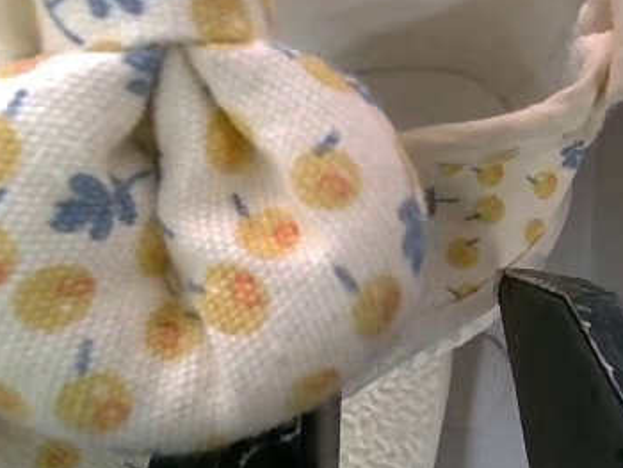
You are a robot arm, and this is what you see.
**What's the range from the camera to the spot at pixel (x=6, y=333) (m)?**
Around 0.056 m.

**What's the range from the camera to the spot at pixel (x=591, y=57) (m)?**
Around 0.086 m.

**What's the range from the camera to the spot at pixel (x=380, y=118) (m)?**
Around 0.065 m.

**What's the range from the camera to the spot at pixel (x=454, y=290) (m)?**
Around 0.106 m.

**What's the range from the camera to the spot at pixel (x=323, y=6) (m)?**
Around 0.090 m.

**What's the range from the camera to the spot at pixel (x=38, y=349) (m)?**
Around 0.056 m.

